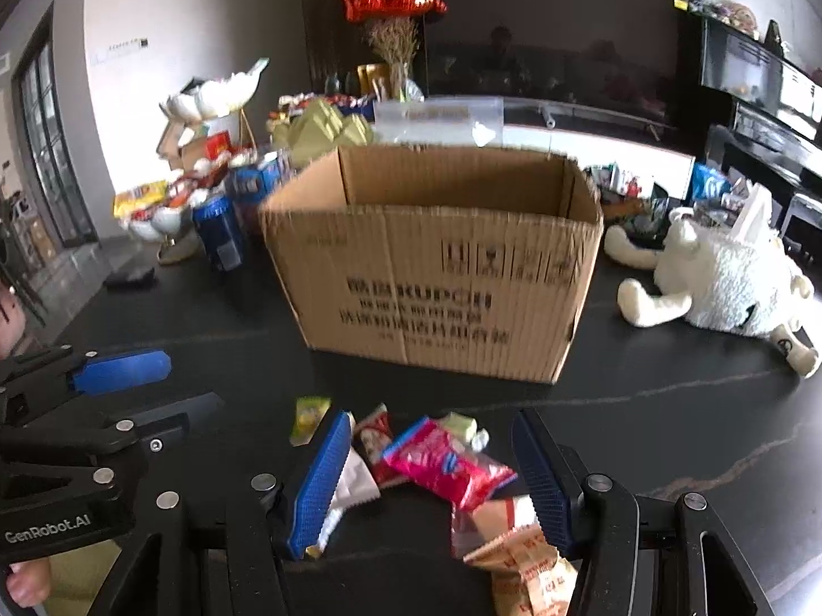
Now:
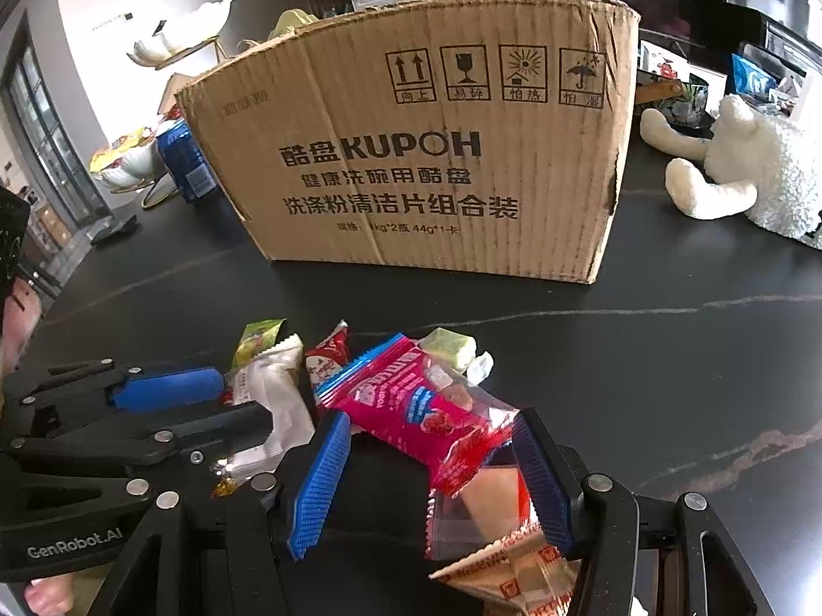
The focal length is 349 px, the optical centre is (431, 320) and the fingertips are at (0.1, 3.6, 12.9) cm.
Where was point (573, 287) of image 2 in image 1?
[541, 386]
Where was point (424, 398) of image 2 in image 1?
[452, 458]
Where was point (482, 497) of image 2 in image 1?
[485, 520]
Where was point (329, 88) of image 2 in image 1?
[396, 251]
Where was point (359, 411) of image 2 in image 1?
[409, 467]
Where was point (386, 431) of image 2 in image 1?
[425, 479]
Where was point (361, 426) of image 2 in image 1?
[408, 476]
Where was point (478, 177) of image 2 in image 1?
[486, 320]
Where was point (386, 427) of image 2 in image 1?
[425, 477]
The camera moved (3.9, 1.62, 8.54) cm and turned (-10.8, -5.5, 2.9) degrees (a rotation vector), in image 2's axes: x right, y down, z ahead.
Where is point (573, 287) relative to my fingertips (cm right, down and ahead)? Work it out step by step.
In image 1: (541, 386)
Lens distortion: too large to triangulate
Depth by eye ≈ 18.9 cm
Right of the camera ≈ 8.2 cm
Down from the camera ≈ -1.9 cm
From the fingertips = (right, down, depth) - fingertips = (8.2, -1.9, 18.9) - (0.1, 3.6, 12.9) = (8.1, -5.5, 6.0) cm
Is that point where the fingertips would close? no
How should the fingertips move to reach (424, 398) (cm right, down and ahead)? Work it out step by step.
In image 1: (452, 458)
Lens distortion: small
Corrected for the turn = (452, 458) rotated by (10.8, 5.5, -2.9) degrees = (489, 385)
Parallax in x = 489 - 424 = 65 px
Pixels from centre = 489 - 431 = 58 px
Depth = (focal length × move right - pixels from centre × move ahead) / parallax = (349 × 3.9 - 58 × 8.54) / 65 = (1361.1 - 495.32) / 65 = 865.78 / 65 = 13.3 cm
Right of the camera = (x - centre x) × depth / focal length = (424 - 431) × 13.3 / 349 = -0.3 cm
Down from the camera = (y - centre y) × depth / focal length = (398 - 320) × 13.3 / 349 = 3.0 cm
From the fingertips = (right, down, depth) - fingertips = (-0.3, 3.0, 13.3) - (0.1, 3.6, 12.9) = (-0.4, -0.6, 0.4) cm
Is that point where the fingertips would close? maybe
